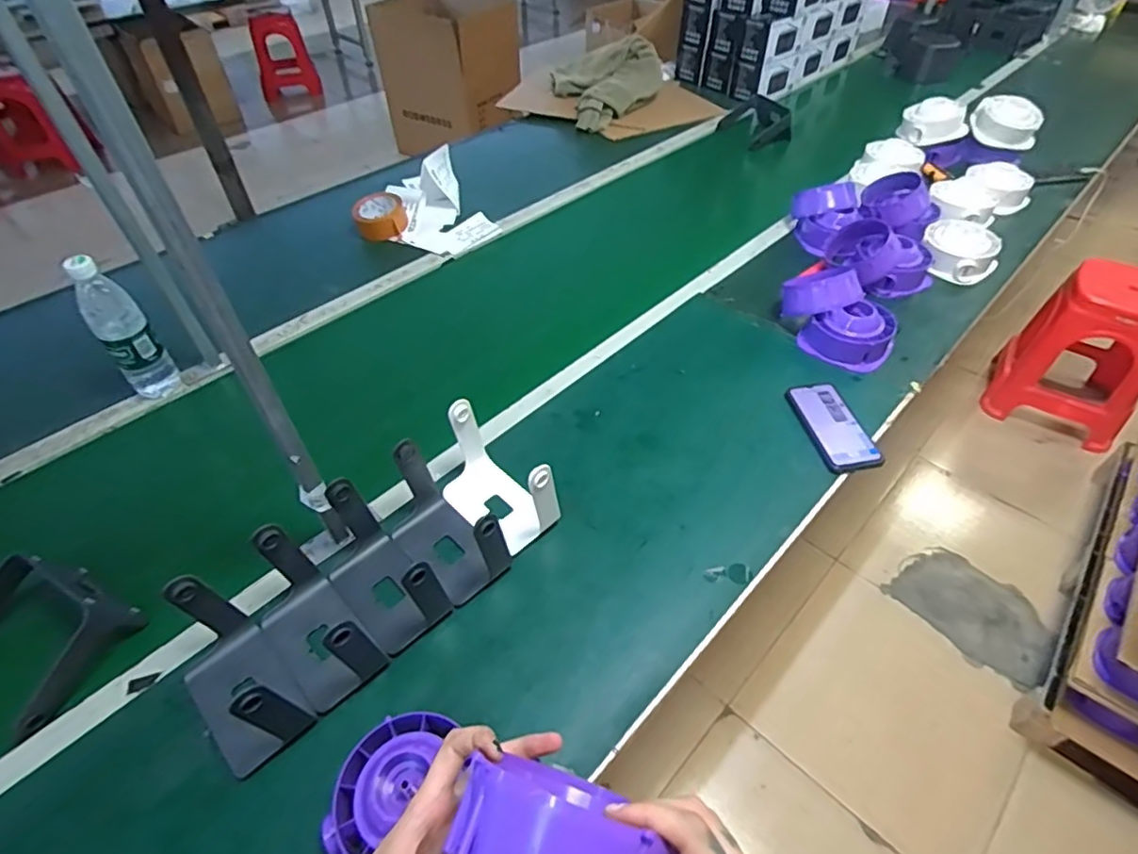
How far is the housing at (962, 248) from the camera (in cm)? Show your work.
Opposite edges: (922, 242), (1002, 242)
True span across the line of sight ≈ 15.2 cm
Apparent span = 1002 - 922 = 80 px
Focal length ≈ 600 px
Distance from the camera = focal length * true span / apparent span = 600 * 15.2 / 80 = 114.0 cm
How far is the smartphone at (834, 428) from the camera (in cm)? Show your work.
Opposite edges: (807, 385), (860, 469)
True span across the line of sight ≈ 14.3 cm
Apparent span = sqrt((860 - 807)^2 + (469 - 385)^2) = 99 px
Distance from the camera = focal length * true span / apparent span = 600 * 14.3 / 99 = 86.7 cm
